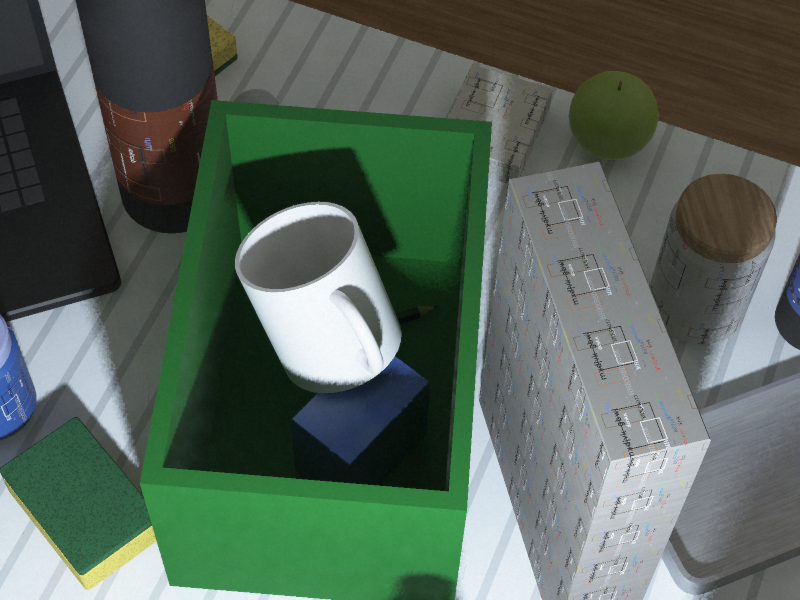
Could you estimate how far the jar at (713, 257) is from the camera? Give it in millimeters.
1095 mm.
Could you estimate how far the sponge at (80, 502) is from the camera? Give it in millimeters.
1078 mm.
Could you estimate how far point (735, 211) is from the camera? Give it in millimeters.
1105 mm.
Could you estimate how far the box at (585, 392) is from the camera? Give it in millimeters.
849 mm.
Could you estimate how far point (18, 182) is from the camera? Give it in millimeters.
1249 mm.
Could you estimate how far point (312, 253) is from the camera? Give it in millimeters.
1089 mm.
